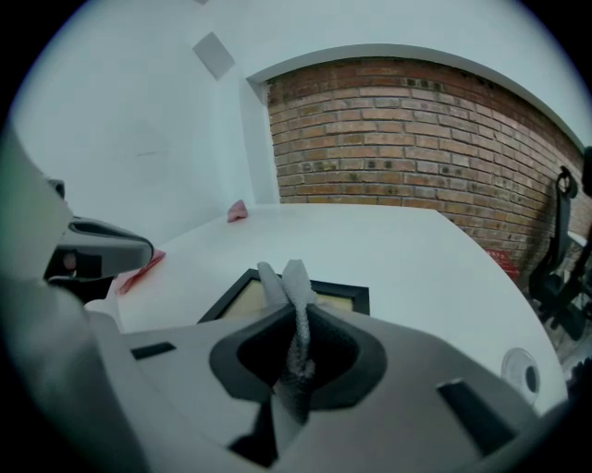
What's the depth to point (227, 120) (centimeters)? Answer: 49.6 cm.
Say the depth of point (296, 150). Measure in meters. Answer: 0.661 m.
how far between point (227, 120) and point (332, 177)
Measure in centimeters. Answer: 58.9 cm.
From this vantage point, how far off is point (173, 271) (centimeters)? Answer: 20.6 cm.
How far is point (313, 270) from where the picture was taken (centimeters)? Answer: 18.8 cm.
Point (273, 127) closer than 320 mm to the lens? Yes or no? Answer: No.
